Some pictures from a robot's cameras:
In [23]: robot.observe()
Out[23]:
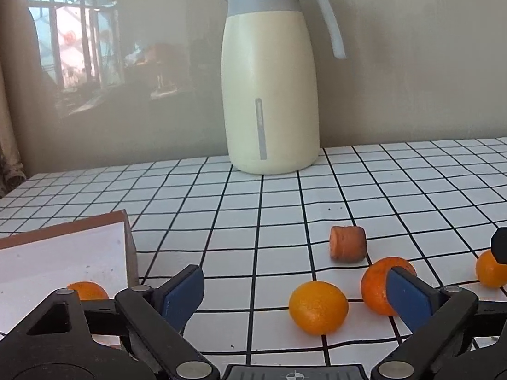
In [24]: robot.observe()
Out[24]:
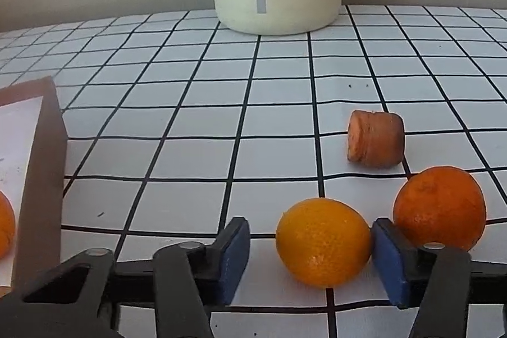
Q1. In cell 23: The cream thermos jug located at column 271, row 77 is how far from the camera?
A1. I'd say 41.1 cm.

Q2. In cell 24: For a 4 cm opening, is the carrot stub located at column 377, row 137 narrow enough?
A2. yes

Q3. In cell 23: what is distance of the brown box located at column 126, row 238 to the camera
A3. 23.3 cm, roughly.

